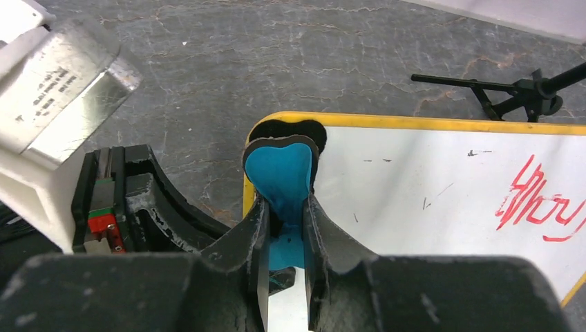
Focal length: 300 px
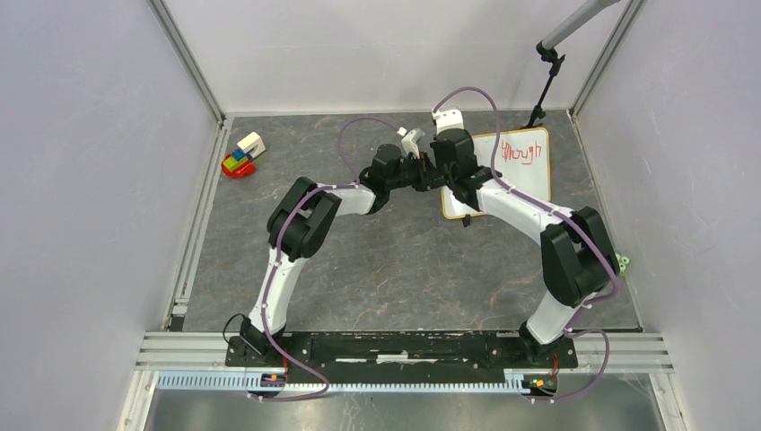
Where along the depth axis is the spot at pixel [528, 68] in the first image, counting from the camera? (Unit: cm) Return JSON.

{"estimate_cm": 39.5}

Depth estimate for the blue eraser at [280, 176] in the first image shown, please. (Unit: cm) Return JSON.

{"estimate_cm": 12.9}

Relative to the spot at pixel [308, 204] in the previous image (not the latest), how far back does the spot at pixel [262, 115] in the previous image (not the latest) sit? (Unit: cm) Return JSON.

{"estimate_cm": 18.7}

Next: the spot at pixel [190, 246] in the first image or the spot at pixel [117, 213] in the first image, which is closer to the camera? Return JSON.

{"estimate": "spot at pixel [117, 213] in the first image"}

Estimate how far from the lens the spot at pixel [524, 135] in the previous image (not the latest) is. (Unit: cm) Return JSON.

{"estimate_cm": 17.7}

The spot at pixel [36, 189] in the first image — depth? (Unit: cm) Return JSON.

{"estimate_cm": 9.7}

